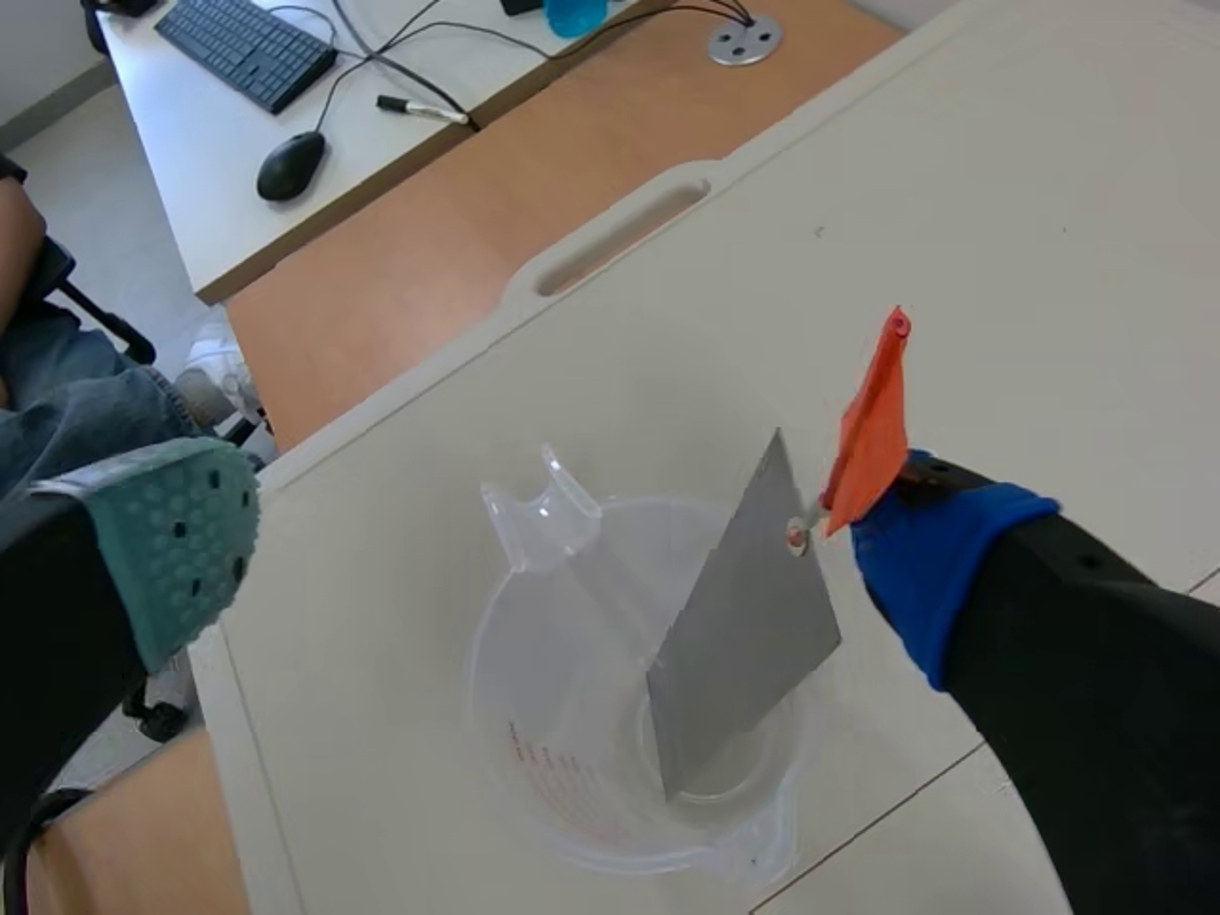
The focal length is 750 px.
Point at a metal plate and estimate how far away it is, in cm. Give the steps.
Location: (734, 46)
Edge pixels: (709, 52), (782, 31)
Size in the image = √((782 - 709)² + (52 - 31)²) = 76 px
True size ≈ 7.5 cm
Distance = focal length · true size / size in the image = 750 · 7.5 / 76 = 74.0 cm
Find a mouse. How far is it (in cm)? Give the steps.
Location: (286, 172)
Edge pixels: (270, 153), (311, 177)
Size in the image = √((311 - 270)² + (177 - 153)²) = 48 px
True size ≈ 5.3 cm
Distance = focal length · true size / size in the image = 750 · 5.3 / 48 = 82.8 cm
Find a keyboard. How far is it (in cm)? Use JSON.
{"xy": [252, 48], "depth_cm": 97.4}
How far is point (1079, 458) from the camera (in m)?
0.26
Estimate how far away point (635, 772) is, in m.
0.24
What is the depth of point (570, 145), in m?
0.76
